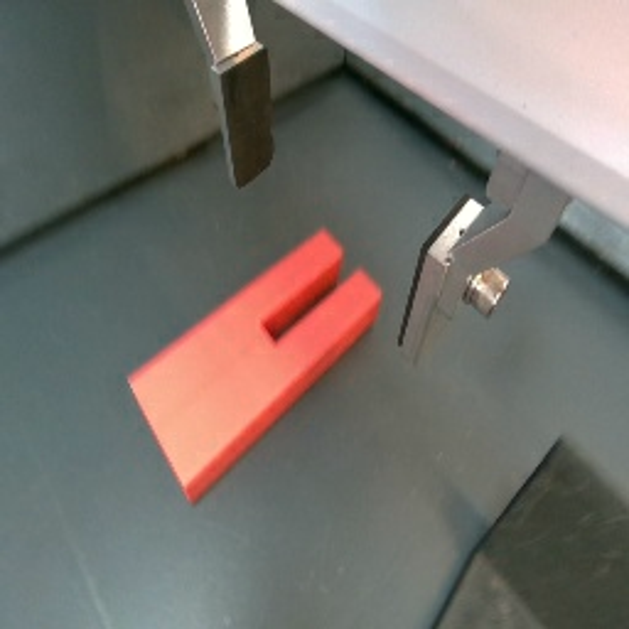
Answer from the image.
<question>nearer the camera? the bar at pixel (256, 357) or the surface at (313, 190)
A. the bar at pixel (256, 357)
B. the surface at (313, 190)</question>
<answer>A</answer>
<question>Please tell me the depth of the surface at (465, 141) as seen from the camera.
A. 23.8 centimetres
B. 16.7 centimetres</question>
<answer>A</answer>
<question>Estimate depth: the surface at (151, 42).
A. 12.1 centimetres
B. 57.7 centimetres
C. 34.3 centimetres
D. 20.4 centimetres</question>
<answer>D</answer>
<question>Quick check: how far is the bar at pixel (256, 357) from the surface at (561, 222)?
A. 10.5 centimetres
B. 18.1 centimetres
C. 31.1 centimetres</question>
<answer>B</answer>
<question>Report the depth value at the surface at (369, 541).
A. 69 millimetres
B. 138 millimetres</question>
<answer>B</answer>
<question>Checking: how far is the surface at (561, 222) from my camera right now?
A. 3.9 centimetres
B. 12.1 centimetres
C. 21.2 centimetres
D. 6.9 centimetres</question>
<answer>C</answer>
